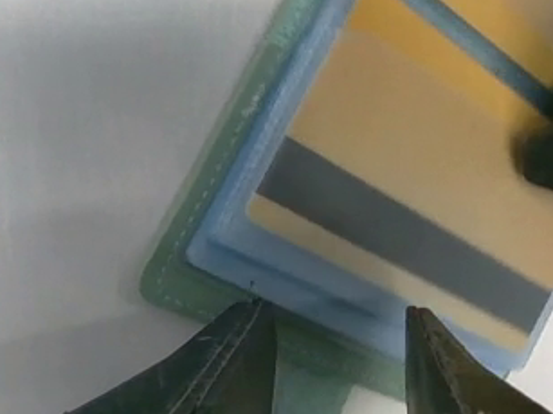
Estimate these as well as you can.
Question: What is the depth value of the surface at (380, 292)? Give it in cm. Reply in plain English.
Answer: The depth is 16.8 cm.

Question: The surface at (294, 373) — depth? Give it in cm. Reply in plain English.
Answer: About 16.6 cm from the camera.

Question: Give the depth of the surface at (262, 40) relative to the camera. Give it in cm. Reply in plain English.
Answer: Roughly 14.6 cm from the viewpoint.

